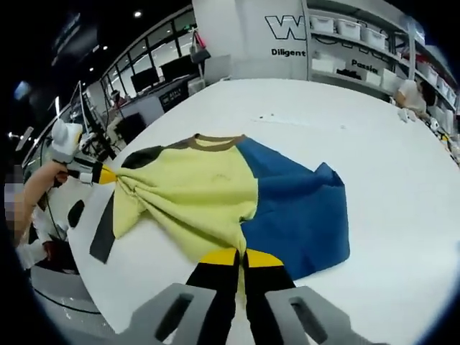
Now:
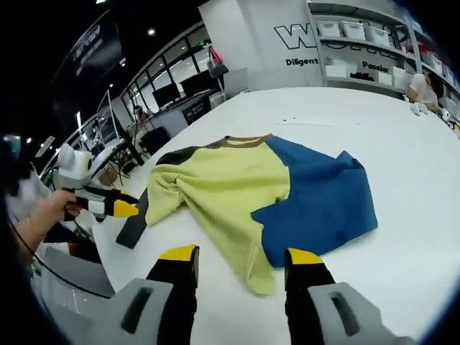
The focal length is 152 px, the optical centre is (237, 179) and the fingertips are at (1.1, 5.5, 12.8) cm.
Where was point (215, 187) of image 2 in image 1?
[178, 198]
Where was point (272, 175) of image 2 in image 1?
[238, 189]
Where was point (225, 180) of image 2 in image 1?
[187, 193]
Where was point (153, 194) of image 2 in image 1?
[118, 202]
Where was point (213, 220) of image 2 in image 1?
[179, 236]
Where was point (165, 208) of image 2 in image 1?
[131, 220]
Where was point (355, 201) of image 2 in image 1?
[329, 226]
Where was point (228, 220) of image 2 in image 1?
[194, 238]
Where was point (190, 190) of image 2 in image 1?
[155, 199]
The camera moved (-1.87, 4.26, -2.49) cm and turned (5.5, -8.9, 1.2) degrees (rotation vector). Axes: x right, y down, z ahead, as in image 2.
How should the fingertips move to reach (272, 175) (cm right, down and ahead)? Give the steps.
Same point in image 1: (238, 189)
Lens distortion: small
Without the rotation = (238, 189) rotated by (-5.5, 8.9, -1.2) degrees = (262, 204)
Shift in y = 204 - 175 = 29 px
Pixels from centre = 204 - 179 = 25 px
Depth = (focal length × move down - pixels from centre × move ahead) / shift = (152 × 4.26 - 25 × (-2.49)) / 29 = (647.52 - (-62.25)) / 29 = 709.77 / 29 = 24.5 cm
Right of the camera = (x - centre x) × depth / focal length = (272 - 237) × 24.5 / 152 = 5.6 cm
Down from the camera = (y - centre y) × depth / focal length = (175 - 179) × 24.5 / 152 = -0.6 cm
From the fingertips = (right, down, depth) - fingertips = (5.6, -0.6, 24.5) - (1.1, 5.5, 12.8) = (4.5, -6.1, 11.7) cm
Would closing now pinch that exact spot? no
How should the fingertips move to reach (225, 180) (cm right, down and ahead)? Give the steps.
Same point in image 1: (187, 193)
Lens distortion: small
Without the rotation = (187, 193) rotated by (-5.5, 8.9, -1.2) degrees = (212, 208)
Shift in y = 208 - 180 = 28 px
Pixels from centre = 208 - 179 = 29 px
Depth = (focal length × move down - pixels from centre × move ahead) / shift = (152 × 4.26 - 29 × (-2.49)) / 28 = (647.52 - (-72.21)) / 28 = 719.73 / 28 = 25.7 cm
Right of the camera = (x - centre x) × depth / focal length = (225 - 237) × 25.7 / 152 = -2.0 cm
Down from the camera = (y - centre y) × depth / focal length = (180 - 179) × 25.7 / 152 = 0.2 cm
From the fingertips = (right, down, depth) - fingertips = (-2.0, 0.2, 25.7) - (1.1, 5.5, 12.8) = (-3.1, -5.3, 12.9) cm
Would closing now pinch that exact spot? no
